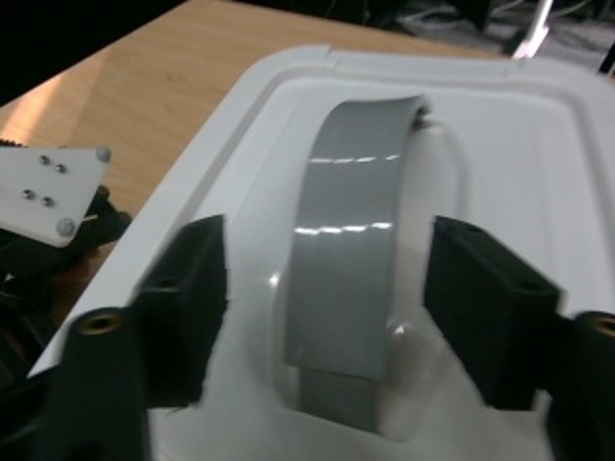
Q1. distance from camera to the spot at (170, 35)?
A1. 21.5 inches

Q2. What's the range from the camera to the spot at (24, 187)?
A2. 6.3 inches

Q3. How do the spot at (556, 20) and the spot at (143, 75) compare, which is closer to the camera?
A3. The spot at (143, 75)

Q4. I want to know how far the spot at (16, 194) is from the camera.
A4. 6.1 inches

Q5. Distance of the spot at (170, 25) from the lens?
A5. 22.4 inches

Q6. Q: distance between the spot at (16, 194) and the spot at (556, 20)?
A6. 85.7 inches

